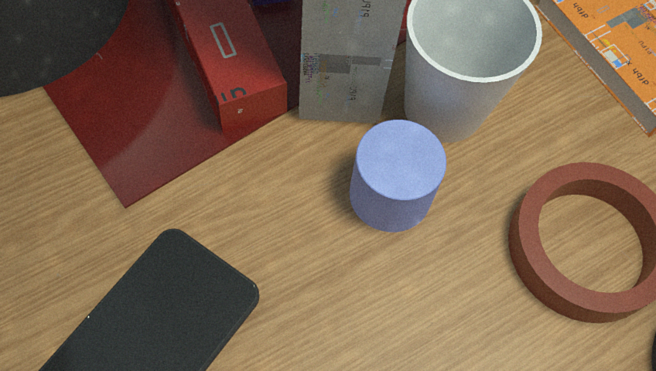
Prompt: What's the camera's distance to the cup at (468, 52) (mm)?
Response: 503

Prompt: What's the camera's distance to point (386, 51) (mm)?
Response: 432

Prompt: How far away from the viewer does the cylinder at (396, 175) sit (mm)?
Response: 436

